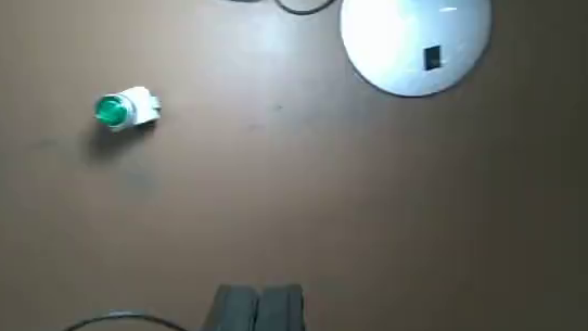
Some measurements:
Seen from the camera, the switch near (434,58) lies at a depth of 15.0 inches.
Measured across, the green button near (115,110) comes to 1.2 inches.
